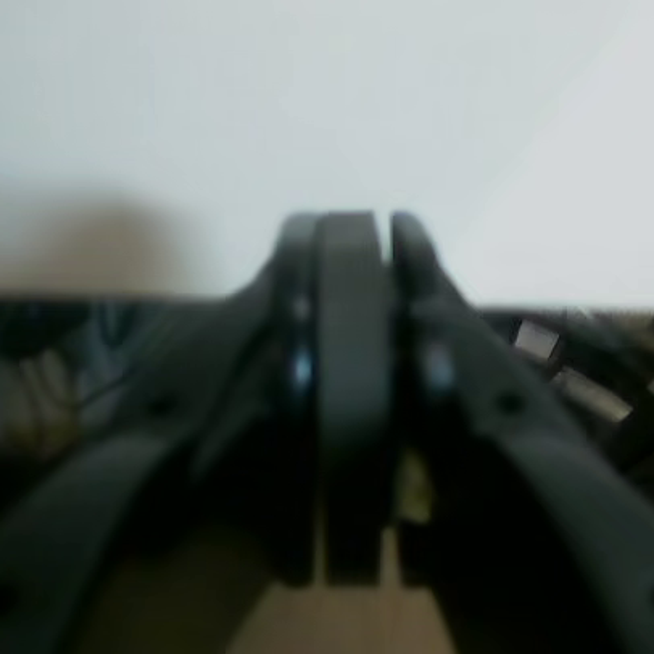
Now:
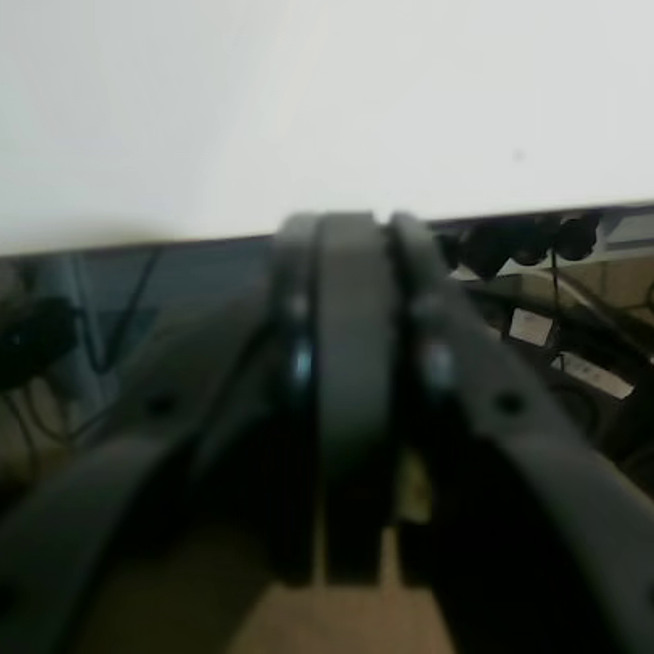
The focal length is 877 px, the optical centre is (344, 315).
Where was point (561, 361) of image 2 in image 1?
[563, 377]
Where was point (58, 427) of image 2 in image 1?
[66, 396]
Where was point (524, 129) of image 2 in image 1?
[544, 234]
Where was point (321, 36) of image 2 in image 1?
[363, 127]
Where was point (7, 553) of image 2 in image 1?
on the gripper
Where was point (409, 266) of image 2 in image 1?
on the gripper
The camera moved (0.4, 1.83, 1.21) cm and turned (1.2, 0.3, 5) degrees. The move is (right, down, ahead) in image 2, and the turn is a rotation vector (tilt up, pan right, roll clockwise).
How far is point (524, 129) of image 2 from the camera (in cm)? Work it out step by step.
In image 1: (544, 234)
Lens distortion: small
Without the rotation = (544, 234) rotated by (-1.2, -0.3, -5) degrees = (532, 236)
Parallax in y = 236 - 129 = 107 px
Pixels from centre = 236 - 315 = -79 px
Depth = (focal length · move down - pixels from centre · move ahead) / parallax = (877 · 1.83 - (-79) · 1.21) / 107 = (1604.91 - (-95.59)) / 107 = 1700.5 / 107 = 15.9 cm
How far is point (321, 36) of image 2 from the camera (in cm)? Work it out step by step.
In image 1: (363, 127)
Lens distortion: small
Without the rotation = (363, 127) rotated by (-1.2, -0.3, -5) degrees = (343, 145)
Parallax in y = 145 - 36 = 109 px
Pixels from centre = 145 - 315 = -170 px
Depth = (focal length · move down - pixels from centre · move ahead) / parallax = (877 · 1.83 - (-170) · 1.21) / 109 = (1604.91 - (-205.7)) / 109 = 1810.61 / 109 = 16.6 cm
